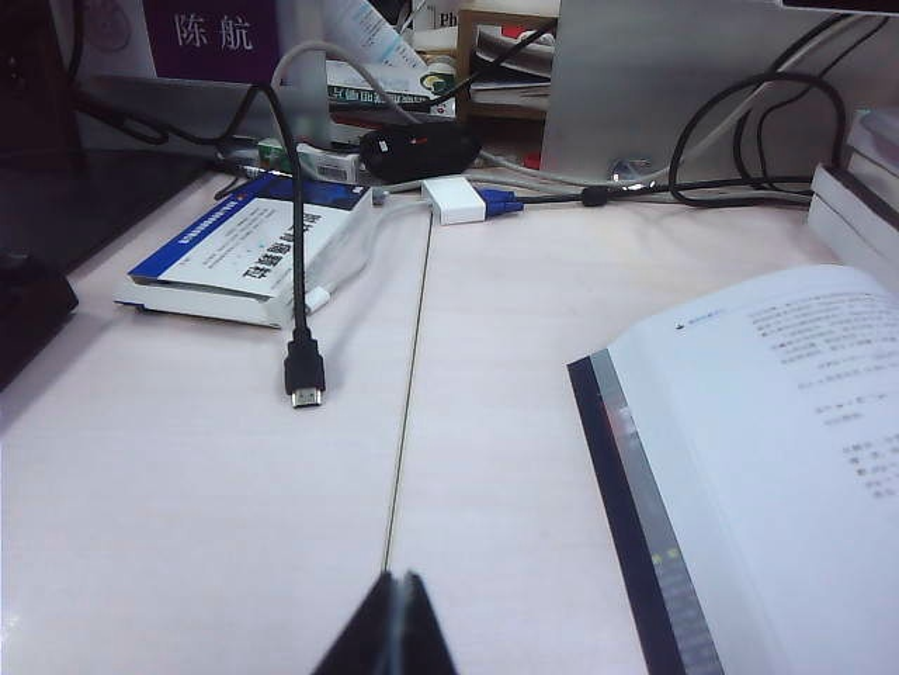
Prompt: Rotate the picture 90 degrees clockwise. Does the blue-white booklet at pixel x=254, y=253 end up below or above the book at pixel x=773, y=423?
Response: above

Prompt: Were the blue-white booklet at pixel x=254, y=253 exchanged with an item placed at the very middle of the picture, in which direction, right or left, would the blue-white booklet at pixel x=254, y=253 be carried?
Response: right

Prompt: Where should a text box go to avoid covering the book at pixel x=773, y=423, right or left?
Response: left

